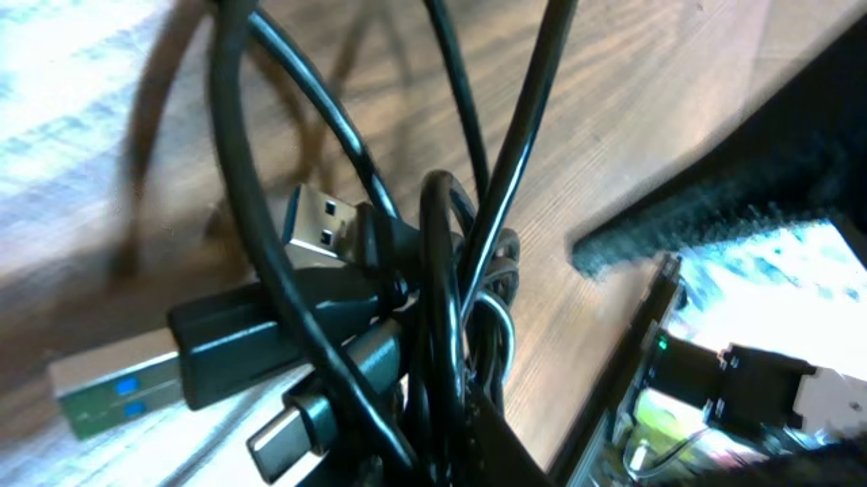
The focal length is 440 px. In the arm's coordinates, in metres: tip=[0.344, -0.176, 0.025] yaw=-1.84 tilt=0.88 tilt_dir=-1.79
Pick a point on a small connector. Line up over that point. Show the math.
Small connector: at (115, 380)
Spot straight below the gripper: (320, 331)
Gap right in the image ≈ -0.048 m
Gap up in the image ≈ 0.028 m (as if seen from straight overhead; perspective puts the point's pixel below the landing spot)
Image right, in the arm's axes = (cos(yaw), sin(yaw)) = (cos(-1.84), sin(-1.84)) = (-0.266, -0.964)
Image up, in the arm's axes = (-sin(yaw), cos(yaw)) = (0.964, -0.266)
Move = gap right × image right + gap up × image up = -0.048 × (-0.266, -0.964) + 0.028 × (0.964, -0.266) = (0.040, 0.039) m
Goal = tip + move = (0.344, -0.176) + (0.040, 0.039) = (0.384, -0.137) m
Distance to move = √(0.040² + 0.039²) = 0.056 m
Lined up already (within 0.02 m)? 0.056 ≥ 0.02, so no
